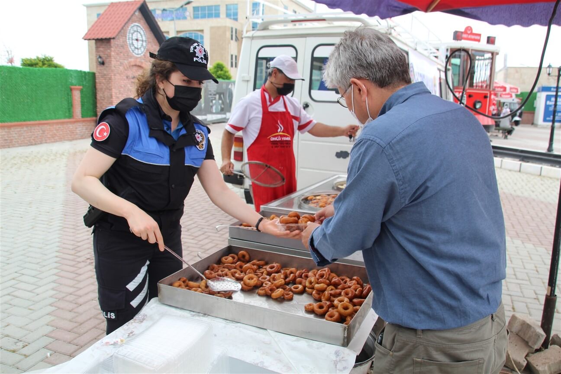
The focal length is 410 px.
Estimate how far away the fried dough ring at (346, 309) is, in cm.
206.8
